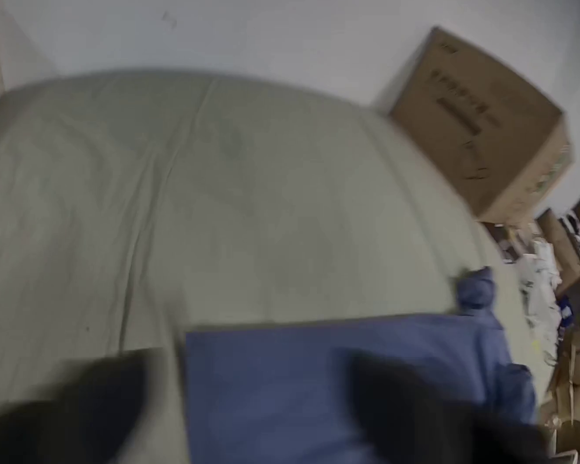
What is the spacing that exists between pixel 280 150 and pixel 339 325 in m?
0.301

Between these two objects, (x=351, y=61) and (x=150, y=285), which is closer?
(x=150, y=285)

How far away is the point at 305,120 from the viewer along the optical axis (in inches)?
21.36

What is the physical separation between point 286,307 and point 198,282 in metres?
0.091

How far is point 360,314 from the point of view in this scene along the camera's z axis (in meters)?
0.274

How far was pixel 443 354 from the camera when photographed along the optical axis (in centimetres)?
26.2

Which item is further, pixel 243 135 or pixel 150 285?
pixel 243 135

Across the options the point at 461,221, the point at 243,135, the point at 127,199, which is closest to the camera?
the point at 127,199

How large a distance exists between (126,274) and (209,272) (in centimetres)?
8.3

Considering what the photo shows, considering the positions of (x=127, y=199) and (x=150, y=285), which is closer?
(x=150, y=285)

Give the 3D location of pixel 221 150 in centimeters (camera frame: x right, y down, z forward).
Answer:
(-10.2, -12.8, 36.2)

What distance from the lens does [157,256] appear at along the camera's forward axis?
222 millimetres

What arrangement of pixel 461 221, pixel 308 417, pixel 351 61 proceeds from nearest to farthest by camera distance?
1. pixel 308 417
2. pixel 461 221
3. pixel 351 61

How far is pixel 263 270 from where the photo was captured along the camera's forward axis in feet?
0.855

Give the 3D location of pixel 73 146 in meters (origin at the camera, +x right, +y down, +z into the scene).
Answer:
(-0.318, -0.138, 0.263)

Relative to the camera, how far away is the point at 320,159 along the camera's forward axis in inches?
17.68

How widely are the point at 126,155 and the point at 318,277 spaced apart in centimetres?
30.8

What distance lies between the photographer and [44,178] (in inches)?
8.41

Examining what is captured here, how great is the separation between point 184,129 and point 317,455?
466 mm

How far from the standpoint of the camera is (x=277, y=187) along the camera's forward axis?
35.3 cm

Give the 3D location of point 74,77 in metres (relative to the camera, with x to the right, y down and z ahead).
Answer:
(-0.525, -0.417, 0.388)

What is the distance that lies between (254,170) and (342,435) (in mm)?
345

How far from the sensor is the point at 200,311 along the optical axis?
0.680ft
